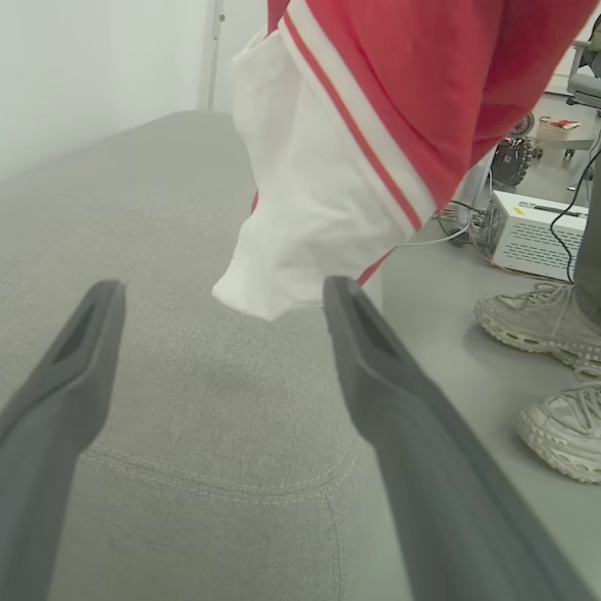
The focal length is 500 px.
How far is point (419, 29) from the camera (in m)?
0.160
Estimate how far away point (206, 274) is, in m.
0.469
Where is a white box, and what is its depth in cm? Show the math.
Location: (524, 250)
Edges: (525, 272), (542, 199)
Span in pixels = √((542 - 525)² + (272 - 199)²) = 75 px
True span ≈ 20.4 cm
Depth = focal length · true span / span in pixels = 500 · 20.4 / 75 = 136.0 cm
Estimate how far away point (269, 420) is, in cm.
34.5
